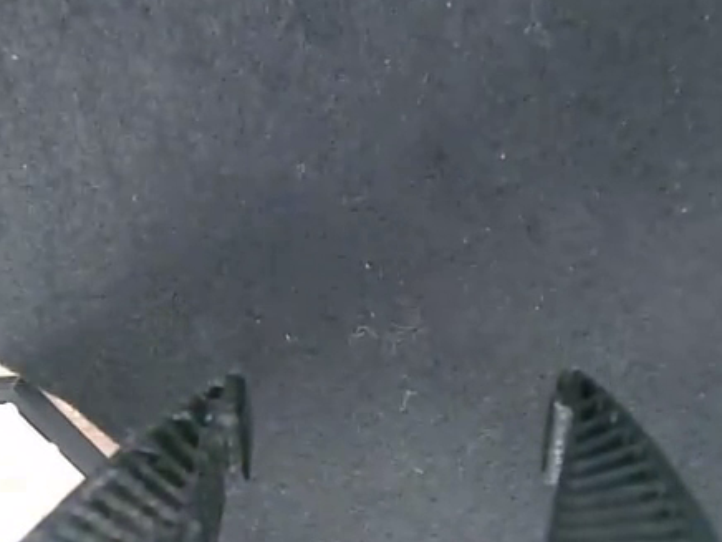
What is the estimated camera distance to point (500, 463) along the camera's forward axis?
0.198 metres

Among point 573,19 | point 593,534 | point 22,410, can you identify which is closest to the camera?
point 593,534

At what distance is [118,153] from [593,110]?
0.099m

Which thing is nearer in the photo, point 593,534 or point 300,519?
point 593,534

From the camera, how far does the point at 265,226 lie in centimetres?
16.9

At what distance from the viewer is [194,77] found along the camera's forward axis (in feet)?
0.506

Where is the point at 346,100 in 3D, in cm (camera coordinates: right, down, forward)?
(-0.3, -3.5, 15.6)

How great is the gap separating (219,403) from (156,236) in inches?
2.47

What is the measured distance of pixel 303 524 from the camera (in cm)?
20.8

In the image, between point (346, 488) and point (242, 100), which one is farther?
point (346, 488)

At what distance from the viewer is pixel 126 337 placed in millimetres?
182

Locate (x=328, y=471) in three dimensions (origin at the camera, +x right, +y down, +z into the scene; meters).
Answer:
(-0.009, 0.054, 0.200)

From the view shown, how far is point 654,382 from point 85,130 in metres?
0.144

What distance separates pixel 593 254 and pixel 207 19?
0.096m

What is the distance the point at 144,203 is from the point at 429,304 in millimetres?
69

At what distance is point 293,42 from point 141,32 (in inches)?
1.20

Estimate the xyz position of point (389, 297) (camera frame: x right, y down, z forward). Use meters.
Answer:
(0.007, 0.006, 0.177)

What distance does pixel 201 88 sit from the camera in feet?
0.509

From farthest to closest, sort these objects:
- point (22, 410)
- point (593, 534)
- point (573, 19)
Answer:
point (22, 410), point (573, 19), point (593, 534)

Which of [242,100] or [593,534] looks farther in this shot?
[242,100]

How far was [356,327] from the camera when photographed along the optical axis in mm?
180

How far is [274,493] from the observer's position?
0.667 feet

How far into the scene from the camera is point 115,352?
0.602 ft
